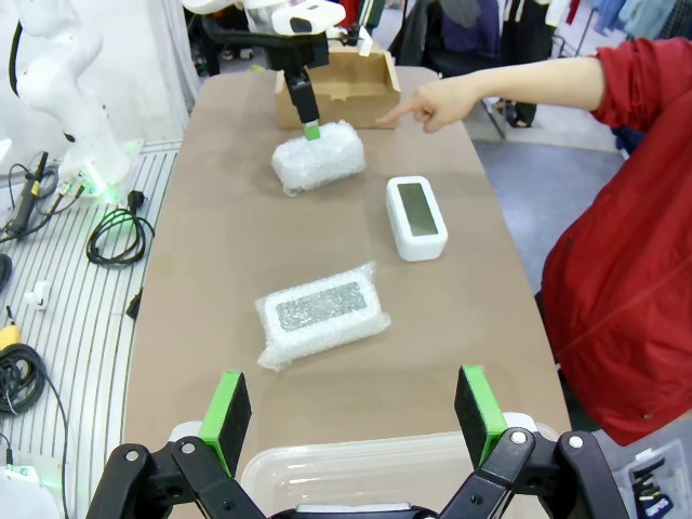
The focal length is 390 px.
Prompt: What's the difference between how far the spot at (415, 184) is and how far the spot at (377, 502) is from the camera? Report lengths in cm. Roughly is fine. Use a full sentence.
Response: Compared with the spot at (377, 502), the spot at (415, 184) is farther from the lens by 22 centimeters.

Prompt: Depth difference? the spot at (516, 41) vs. the spot at (660, 90). Report lengths in cm. Roughly is fine. Use a full sentence.
Response: The spot at (516, 41) is farther from the camera than the spot at (660, 90) by 154 centimeters.

Prompt: Compute the depth of the spot at (92, 415) in camera coordinates. Report lengths in cm. Roughly is fine. Use a full sentence.
Response: In this image, the depth of the spot at (92, 415) is roughly 55 centimeters.

Prompt: What's the distance from my viewpoint to the spot at (555, 382)? Report lengths in cm. Roughly is fine. Use a full sentence.
Response: The spot at (555, 382) lies at roughly 49 centimeters from the camera.

Prompt: i need the depth for the spot at (626, 388)
Report lengths in cm. Roughly is fine. Use a full sentence.
Response: The distance between the lens and the spot at (626, 388) is 48 centimeters.

Prompt: Can you measure the spot at (660, 90) to the spot at (92, 415)? Report lengths in cm. Roughly is fine. Use a full sentence.
Response: The actual distance between the spot at (660, 90) and the spot at (92, 415) is close to 106 centimeters.

Prompt: What distance is there between the spot at (626, 388) and the spot at (516, 41)? Report lengths in cm. Roughly is fine. Use a full sentence.
Response: The spot at (516, 41) lies at a distance from the spot at (626, 388) of about 222 centimeters.

